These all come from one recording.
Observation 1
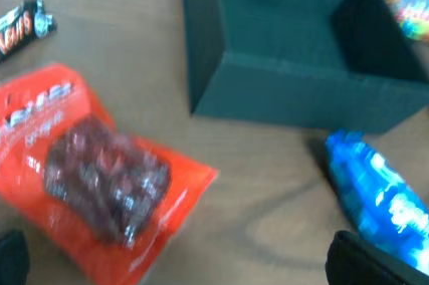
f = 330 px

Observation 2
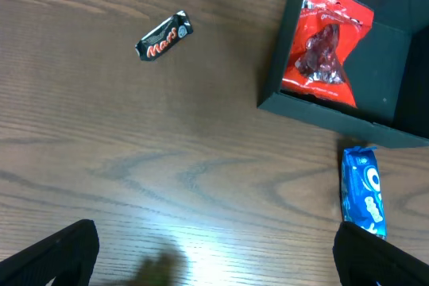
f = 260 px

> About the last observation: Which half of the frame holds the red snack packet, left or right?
right
